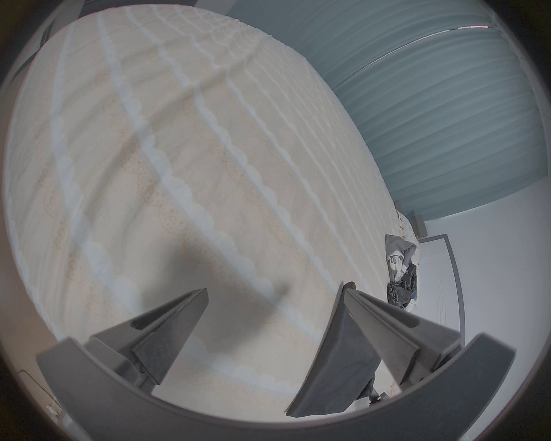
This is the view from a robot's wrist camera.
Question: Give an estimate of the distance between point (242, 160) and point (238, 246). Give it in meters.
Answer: approximately 0.094 meters

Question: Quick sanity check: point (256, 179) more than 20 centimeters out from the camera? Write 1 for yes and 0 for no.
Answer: 0

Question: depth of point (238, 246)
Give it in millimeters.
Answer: approximately 128 millimeters

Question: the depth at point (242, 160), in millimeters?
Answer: approximately 157 millimeters

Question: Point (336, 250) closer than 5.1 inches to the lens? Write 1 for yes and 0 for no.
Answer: 0

